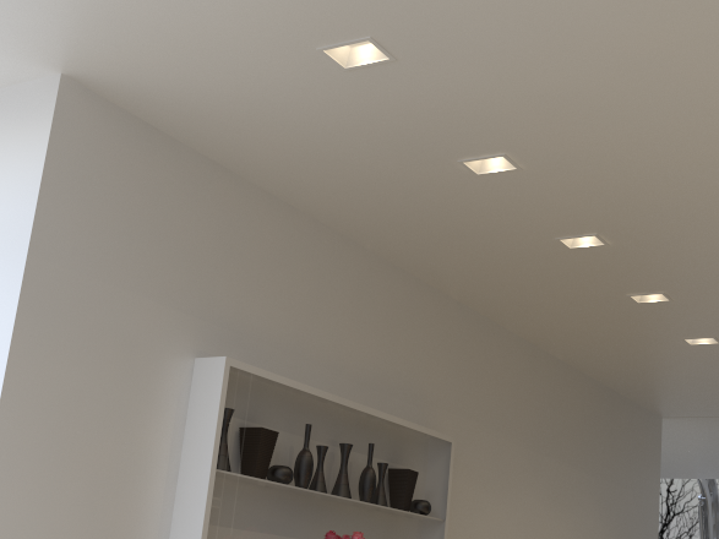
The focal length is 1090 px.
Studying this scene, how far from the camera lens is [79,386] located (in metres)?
4.08

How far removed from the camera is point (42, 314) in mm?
3983

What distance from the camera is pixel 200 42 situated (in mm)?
3805

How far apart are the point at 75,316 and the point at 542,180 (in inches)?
77.2

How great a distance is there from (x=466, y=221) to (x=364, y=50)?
1.61 meters

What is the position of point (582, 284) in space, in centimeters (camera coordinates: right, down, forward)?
(123, 8, 592)

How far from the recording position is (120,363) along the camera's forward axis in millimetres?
4259

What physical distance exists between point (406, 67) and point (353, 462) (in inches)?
83.6

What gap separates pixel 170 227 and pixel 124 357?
1.96 feet

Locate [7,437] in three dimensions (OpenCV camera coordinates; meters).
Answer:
(-1.20, 0.58, 3.81)

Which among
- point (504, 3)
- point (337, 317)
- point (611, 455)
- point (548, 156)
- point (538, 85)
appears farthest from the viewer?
point (611, 455)

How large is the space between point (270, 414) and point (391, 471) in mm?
991

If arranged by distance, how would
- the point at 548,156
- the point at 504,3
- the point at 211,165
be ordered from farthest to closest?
the point at 211,165 > the point at 548,156 > the point at 504,3

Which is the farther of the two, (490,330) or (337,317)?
(490,330)

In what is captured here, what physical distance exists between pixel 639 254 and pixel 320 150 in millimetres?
1789

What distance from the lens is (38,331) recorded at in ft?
13.0

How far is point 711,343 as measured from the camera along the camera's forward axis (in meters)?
6.80

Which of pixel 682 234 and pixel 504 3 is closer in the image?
pixel 504 3

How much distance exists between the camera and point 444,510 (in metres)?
5.81

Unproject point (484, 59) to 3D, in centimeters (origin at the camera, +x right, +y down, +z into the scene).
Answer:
(42, -70, 367)

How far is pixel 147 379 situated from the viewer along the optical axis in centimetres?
437

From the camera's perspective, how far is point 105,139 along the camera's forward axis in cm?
431
